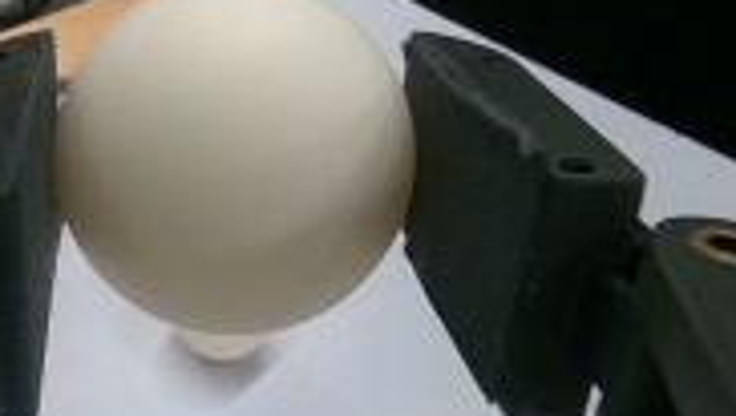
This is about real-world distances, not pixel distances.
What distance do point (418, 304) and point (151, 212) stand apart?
12.45 inches

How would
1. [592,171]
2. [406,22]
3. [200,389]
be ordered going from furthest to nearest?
[406,22]
[200,389]
[592,171]

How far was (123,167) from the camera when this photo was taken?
9.9 cm

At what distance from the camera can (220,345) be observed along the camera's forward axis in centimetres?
33.9

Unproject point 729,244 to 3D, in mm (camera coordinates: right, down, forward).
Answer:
(31, 3, 87)

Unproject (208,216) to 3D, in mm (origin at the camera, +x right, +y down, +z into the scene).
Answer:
(-18, 1, 98)

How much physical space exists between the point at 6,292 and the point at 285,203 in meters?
0.034

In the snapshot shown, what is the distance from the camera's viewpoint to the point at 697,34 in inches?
45.23

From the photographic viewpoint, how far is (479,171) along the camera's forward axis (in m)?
0.097

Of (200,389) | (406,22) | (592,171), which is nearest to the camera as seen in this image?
(592,171)

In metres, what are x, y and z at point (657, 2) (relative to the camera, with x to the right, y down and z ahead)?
(0.346, -0.256, 1.175)

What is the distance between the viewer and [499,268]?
9.3 cm

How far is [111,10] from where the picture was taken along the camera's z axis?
58.5 centimetres

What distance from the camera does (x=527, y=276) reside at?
8.9 cm

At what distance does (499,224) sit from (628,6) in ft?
3.890

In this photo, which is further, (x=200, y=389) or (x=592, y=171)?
(x=200, y=389)

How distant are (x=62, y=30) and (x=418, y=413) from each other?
35.2 centimetres

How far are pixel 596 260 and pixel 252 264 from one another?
36mm

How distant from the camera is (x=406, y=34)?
1.956 feet

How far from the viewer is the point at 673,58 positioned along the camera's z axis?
3.883 ft

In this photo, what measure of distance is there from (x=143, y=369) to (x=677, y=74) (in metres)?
0.992

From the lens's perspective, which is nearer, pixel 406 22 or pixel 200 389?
pixel 200 389

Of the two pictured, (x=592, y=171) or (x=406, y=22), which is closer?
(x=592, y=171)
